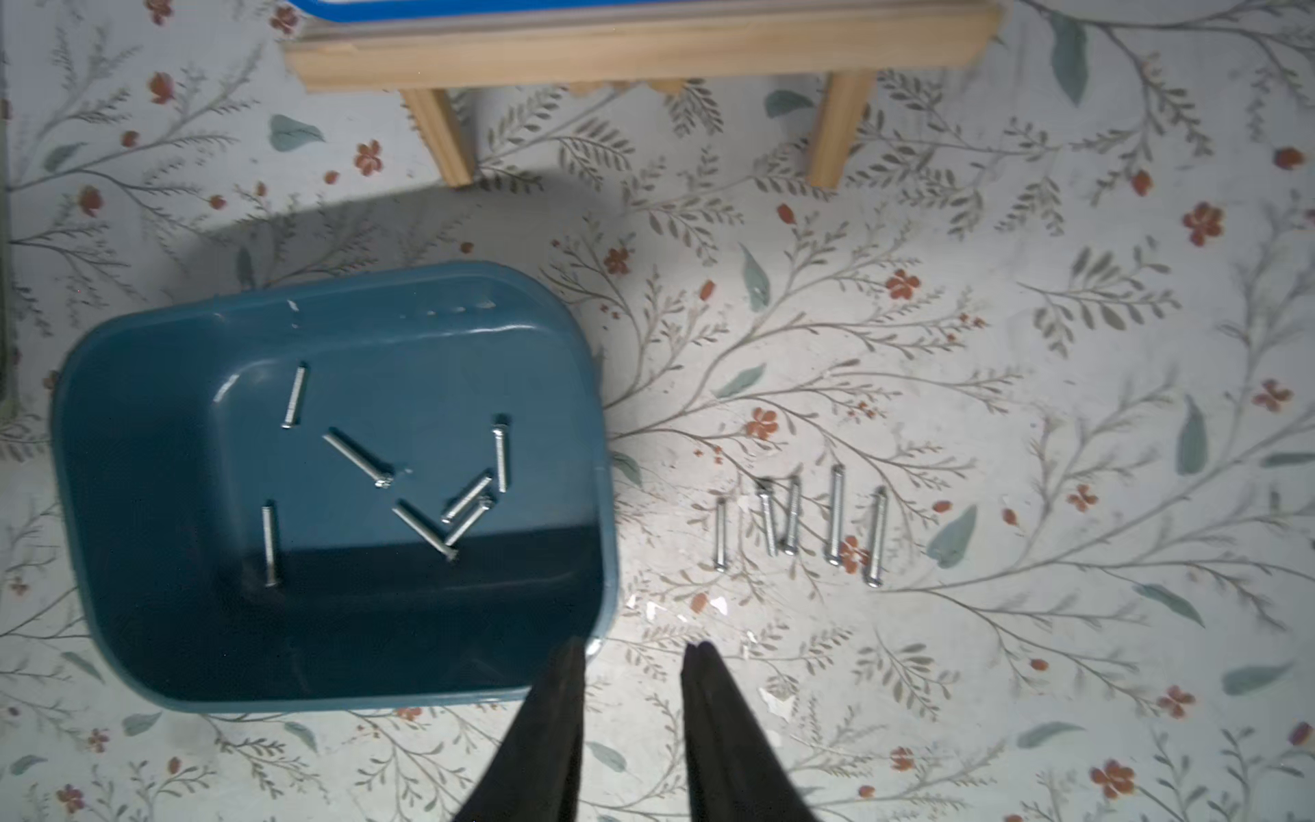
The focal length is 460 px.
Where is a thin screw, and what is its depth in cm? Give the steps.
Location: (349, 452)
Edges: (323, 436), (390, 485)
Span in the image = √((390 − 323)² + (485 − 436)²) = 83 px
Physical span ≈ 4.5 cm
Depth = focal length × physical span ÷ span in the image = 460 × 4.5 ÷ 83 = 24.9 cm
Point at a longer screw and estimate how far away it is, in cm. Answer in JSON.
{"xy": [837, 472], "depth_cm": 23.2}
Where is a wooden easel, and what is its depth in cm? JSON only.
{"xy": [705, 38], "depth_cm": 13.7}
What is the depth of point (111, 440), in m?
0.217
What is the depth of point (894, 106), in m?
0.219
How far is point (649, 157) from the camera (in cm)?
23.3
